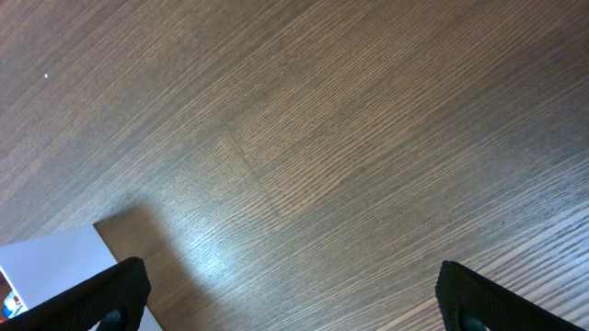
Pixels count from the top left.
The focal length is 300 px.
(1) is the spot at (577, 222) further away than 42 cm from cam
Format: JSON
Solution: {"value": false}
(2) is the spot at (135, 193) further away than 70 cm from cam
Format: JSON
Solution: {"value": false}
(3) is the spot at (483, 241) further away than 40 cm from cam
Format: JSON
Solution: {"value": false}
